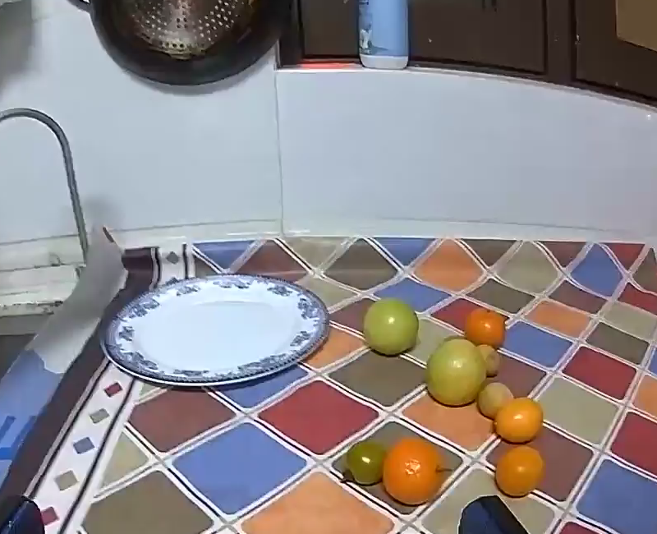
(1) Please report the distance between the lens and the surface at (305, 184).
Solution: 61.5 cm
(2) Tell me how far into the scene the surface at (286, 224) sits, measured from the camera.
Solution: 63.3 cm
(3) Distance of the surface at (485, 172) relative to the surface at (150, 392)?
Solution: 47.7 cm
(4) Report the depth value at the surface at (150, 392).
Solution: 39.1 cm
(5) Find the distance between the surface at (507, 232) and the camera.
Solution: 64.2 cm
